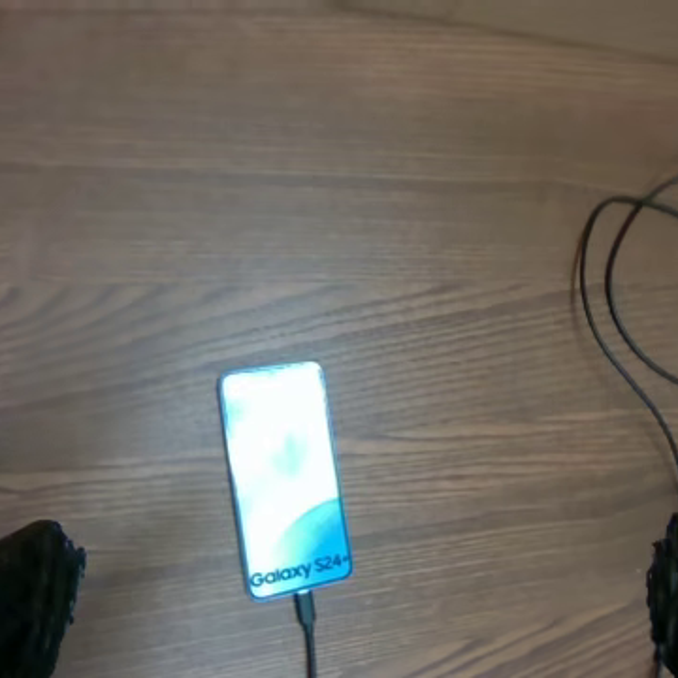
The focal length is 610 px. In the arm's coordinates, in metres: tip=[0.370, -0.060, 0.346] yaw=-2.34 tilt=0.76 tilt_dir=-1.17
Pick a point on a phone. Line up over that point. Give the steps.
Phone: pixel (289, 511)
Spot straight below the gripper: (186, 497)
Offset right in the picture ≈ 0.070 m
Offset up in the picture ≈ -0.009 m
Picture right, in the arm's axes = (cos(yaw), sin(yaw)) = (cos(-2.34), sin(-2.34)) = (-0.696, -0.718)
Picture up, in the arm's axes = (-sin(yaw), cos(yaw)) = (0.718, -0.696)
Move = offset right * picture right + offset up * picture up = 0.070 * (-0.696, -0.718) + (-0.009) * (0.718, -0.696) = (-0.055, -0.044) m
Target = tip + move = (0.370, -0.060) + (-0.055, -0.044) = (0.315, -0.104) m
Length of the move = sqrt((-0.055)^2 + (-0.044)^2) = 0.070 m
Lined up before moving (within 0.02 m)? 0.070 >= 0.02, so no
